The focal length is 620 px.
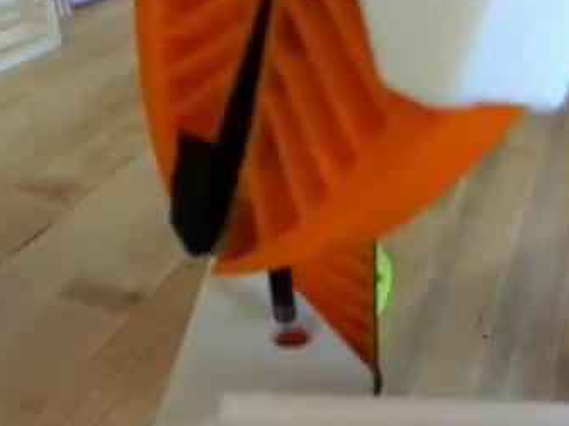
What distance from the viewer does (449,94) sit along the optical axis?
0.09 m

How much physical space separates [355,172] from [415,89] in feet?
0.07

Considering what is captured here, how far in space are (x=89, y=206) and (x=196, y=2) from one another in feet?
1.09

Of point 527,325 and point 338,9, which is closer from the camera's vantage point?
point 338,9

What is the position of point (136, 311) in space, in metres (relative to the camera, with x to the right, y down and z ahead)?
(-0.084, 0.057, 0.377)

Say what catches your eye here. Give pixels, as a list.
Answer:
- orange wedge (345, 294)
- small dark screw (282, 292)
- empty holder (262, 377)

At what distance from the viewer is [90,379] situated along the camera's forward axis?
1.121 ft

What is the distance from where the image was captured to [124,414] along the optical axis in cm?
32.6

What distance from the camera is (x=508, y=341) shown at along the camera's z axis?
1.180 ft

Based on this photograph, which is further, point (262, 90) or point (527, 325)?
point (527, 325)

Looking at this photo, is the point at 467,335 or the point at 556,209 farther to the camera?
the point at 556,209

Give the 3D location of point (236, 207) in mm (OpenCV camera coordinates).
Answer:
(-10, -1, 136)

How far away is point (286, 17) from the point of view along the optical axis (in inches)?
4.67

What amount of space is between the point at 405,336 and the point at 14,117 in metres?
0.37

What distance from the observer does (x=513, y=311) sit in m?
0.38

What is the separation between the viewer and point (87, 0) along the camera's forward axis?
2.376 feet

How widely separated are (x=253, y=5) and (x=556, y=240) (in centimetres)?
37.0

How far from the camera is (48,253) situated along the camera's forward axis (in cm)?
41.4
